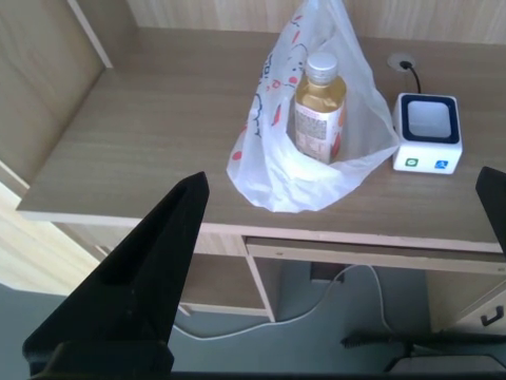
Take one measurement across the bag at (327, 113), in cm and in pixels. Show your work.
Actual size ≈ 22.0 cm
Opposite edges: (257, 87), (399, 140)
Size in the image = √((399 − 257)² + (140 − 87)²) = 152 px
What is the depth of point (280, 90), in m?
0.445
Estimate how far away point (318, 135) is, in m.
0.479
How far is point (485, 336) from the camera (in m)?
1.016
